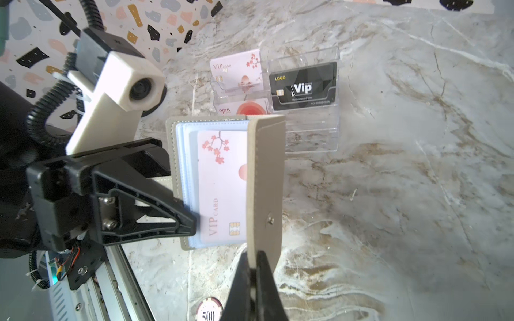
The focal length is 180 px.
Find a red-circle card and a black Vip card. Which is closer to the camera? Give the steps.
Red-circle card: pixel (244, 108), depth ≈ 29.5 cm
Black Vip card: pixel (304, 85), depth ≈ 26.6 cm
Compare the depths: 26.6 < 29.5
Answer: black Vip card
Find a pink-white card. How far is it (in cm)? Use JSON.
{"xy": [236, 72], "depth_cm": 29.5}
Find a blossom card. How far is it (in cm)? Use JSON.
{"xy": [222, 183], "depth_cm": 13.1}
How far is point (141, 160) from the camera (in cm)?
16.8
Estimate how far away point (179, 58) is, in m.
0.560
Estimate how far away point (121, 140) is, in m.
0.170
